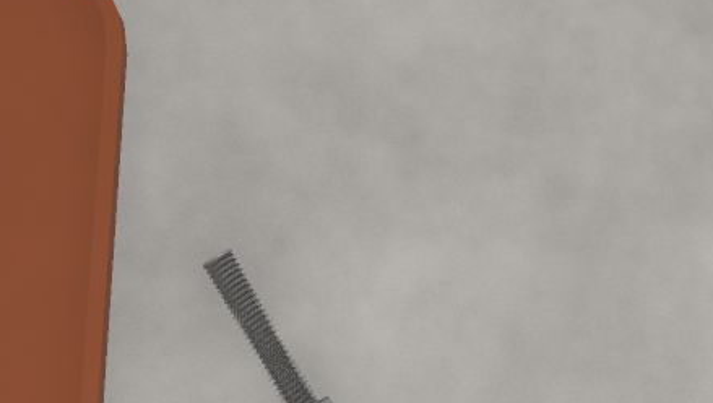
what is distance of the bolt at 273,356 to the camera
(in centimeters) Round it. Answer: 34cm
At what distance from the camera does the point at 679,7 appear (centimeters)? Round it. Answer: 39cm
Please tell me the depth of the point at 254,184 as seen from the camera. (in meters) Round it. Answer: 0.36m
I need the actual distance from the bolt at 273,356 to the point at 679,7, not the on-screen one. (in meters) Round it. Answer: 0.22m
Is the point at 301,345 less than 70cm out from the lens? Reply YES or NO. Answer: YES
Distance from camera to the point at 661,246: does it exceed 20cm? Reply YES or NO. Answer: YES
